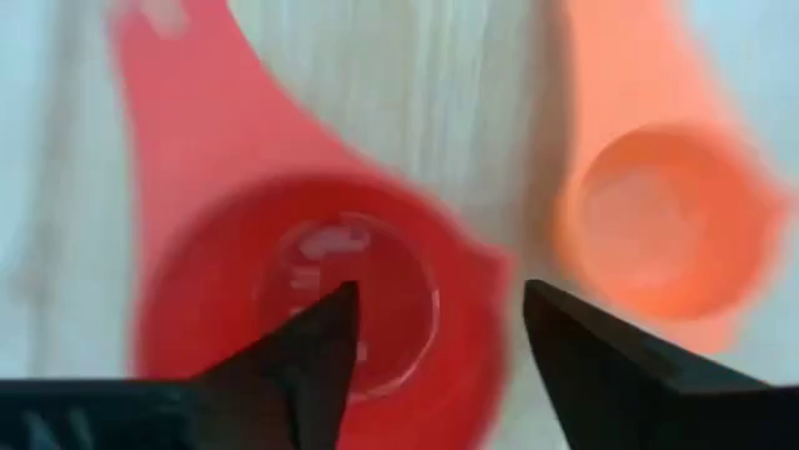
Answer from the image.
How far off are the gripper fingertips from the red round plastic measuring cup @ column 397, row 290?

approximately 39 mm

